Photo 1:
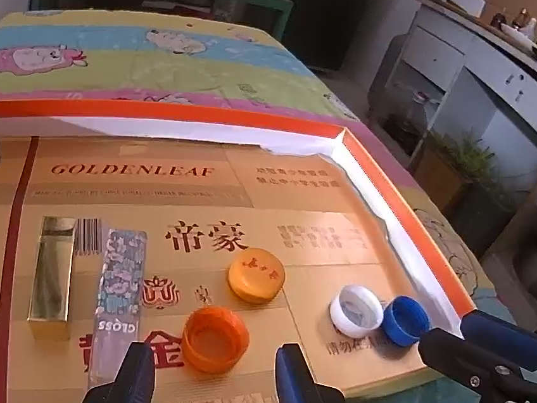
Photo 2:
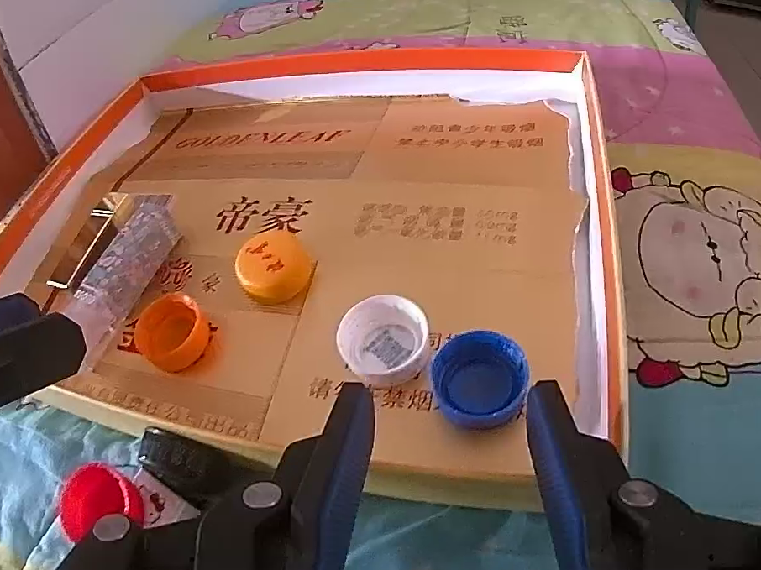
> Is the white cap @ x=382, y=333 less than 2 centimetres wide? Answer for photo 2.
No.
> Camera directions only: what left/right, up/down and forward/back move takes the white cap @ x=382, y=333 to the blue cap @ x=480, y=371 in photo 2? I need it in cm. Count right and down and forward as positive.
3.3, 1.1, -1.1
